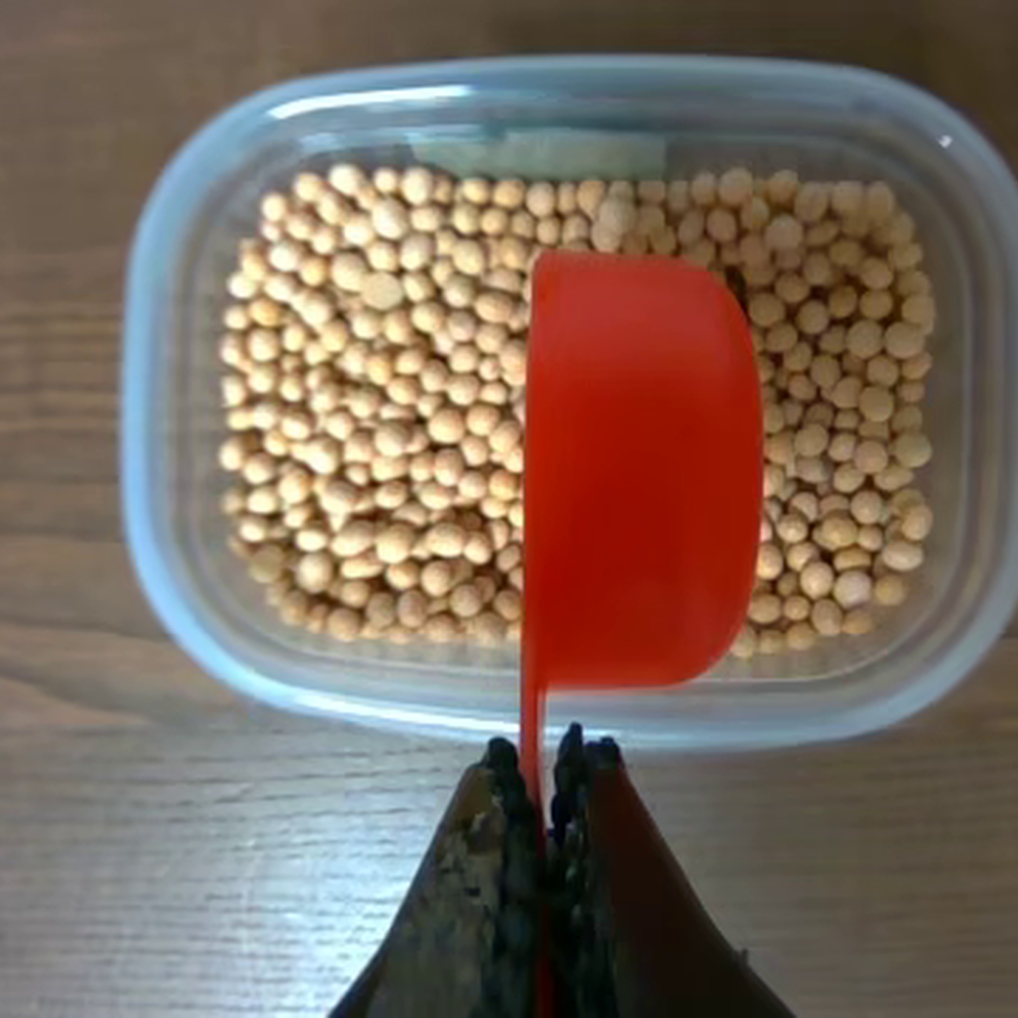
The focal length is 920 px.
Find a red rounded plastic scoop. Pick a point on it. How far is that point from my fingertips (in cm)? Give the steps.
Where the fingertips would meet: at (515, 841), depth ≈ 9.5 cm
Red rounded plastic scoop: at (643, 366), depth ≈ 10.0 cm
Forward = object depth - fingertip depth = 10.0 - 9.5 = 0.5 cm
Right of the fingertips ≈ 1.4 cm
Down from the fingertips ≈ -5.0 cm
Distance = sqrt(forward^2 + right^2 + down^2) = sqrt(0.5^2 + 1.4^2 + (-5.0)^2) = 5.2 cm
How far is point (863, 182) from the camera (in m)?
0.167
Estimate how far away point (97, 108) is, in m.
0.241
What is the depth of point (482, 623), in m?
0.181
